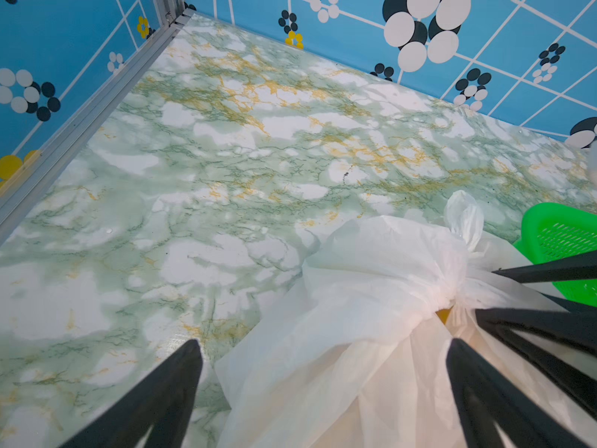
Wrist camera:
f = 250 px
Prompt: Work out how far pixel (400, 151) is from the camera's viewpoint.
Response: 39.7 cm

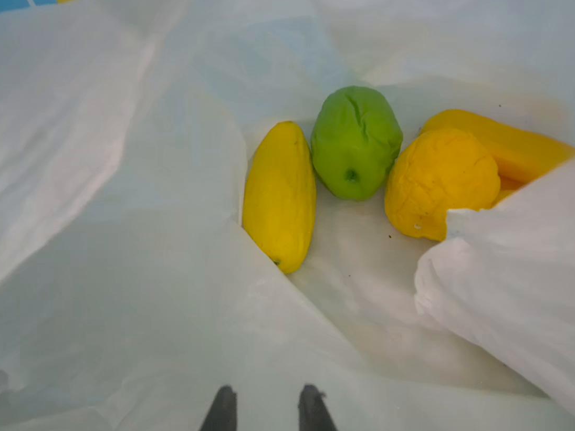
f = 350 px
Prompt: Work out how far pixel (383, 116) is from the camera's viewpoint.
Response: 26.6 cm

